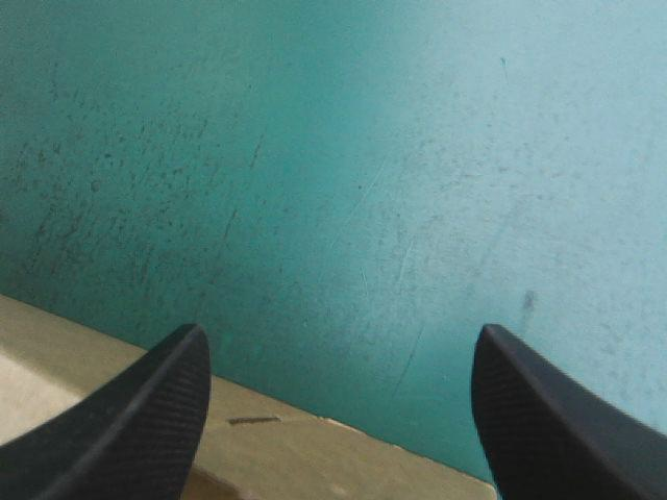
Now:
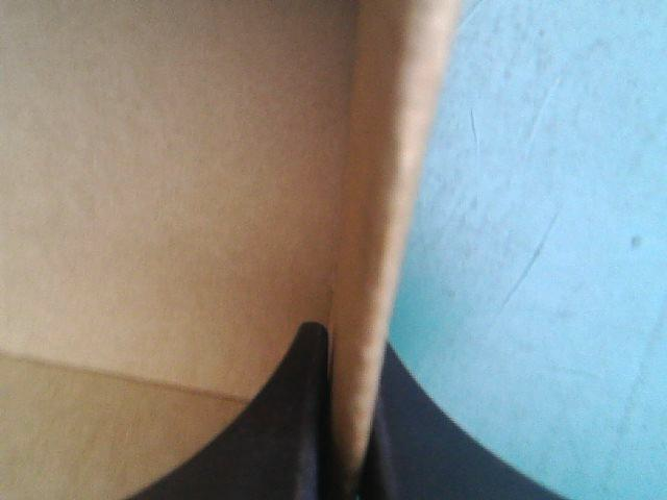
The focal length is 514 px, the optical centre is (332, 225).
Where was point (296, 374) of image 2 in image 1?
on the gripper
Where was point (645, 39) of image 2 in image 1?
[453, 214]
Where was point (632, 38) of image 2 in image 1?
[444, 214]
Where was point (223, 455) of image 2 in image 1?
on the gripper
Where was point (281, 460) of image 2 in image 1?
on the gripper
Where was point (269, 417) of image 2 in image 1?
on the gripper
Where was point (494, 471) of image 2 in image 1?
on the gripper
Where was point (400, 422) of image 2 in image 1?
on the gripper
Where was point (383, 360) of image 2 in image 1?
on the gripper
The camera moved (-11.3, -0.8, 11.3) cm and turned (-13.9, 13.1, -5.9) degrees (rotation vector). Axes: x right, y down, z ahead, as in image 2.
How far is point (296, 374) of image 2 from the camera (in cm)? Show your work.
In image 1: it moves with the camera, so can't triangulate
Depth ≈ 9.3 cm
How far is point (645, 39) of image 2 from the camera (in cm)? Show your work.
In image 1: (453, 214)
Lens distortion: small
With the camera's turn undone = (453, 214) rotated by (13.9, -13.1, 5.9) degrees = (342, 95)
Disparity in x = 342 - 645 = -303 px
Pixels from centre = 342 - 332 = 10 px
Depth = (focal length × move right - pixels from centre × move ahead) / disparity = (514 × (-11.3) - 10 × 11.3) / (-303) = (-5808.2 - 113) / (-303) = -5921.2 / (-303) = 19.5 cm
